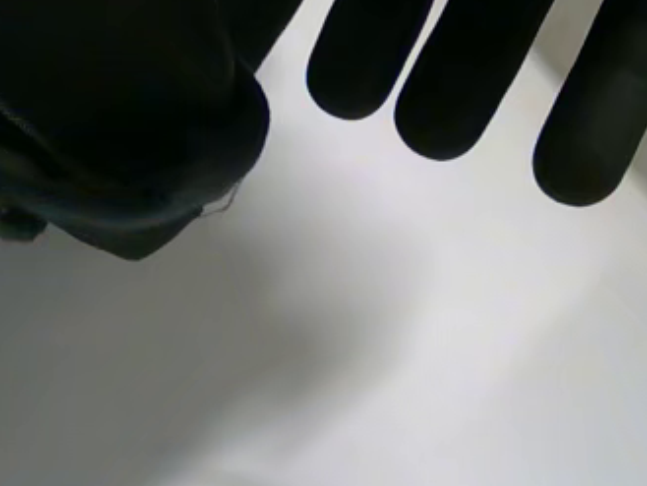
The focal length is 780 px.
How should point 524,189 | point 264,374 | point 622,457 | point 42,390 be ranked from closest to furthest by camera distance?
point 42,390, point 264,374, point 622,457, point 524,189

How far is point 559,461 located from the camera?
0.814ft

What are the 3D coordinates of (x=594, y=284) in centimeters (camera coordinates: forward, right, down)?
(36.5, 12.8, 1.9)

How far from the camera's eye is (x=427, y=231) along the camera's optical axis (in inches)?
11.00

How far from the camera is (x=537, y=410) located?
0.844 ft

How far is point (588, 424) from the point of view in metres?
0.276

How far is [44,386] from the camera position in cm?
14.6

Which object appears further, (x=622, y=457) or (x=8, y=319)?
(x=622, y=457)

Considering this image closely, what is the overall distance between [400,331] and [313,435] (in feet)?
0.189

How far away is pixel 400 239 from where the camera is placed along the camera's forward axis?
26.3 cm

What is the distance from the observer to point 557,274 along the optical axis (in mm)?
339

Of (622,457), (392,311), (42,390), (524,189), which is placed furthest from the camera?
(524,189)

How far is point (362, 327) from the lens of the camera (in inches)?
8.64

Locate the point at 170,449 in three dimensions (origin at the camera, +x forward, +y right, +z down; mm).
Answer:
(155, -30, 40)

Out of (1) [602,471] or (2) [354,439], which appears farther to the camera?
(1) [602,471]

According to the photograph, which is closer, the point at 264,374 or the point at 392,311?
the point at 264,374

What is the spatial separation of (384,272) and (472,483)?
0.219ft

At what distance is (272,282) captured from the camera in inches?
8.07

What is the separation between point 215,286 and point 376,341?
0.176 ft

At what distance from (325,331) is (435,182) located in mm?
121

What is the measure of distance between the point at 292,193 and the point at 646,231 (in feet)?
1.130

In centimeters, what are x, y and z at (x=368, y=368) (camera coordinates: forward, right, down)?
(21.0, 1.2, 3.3)

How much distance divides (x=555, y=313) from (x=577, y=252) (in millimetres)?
73
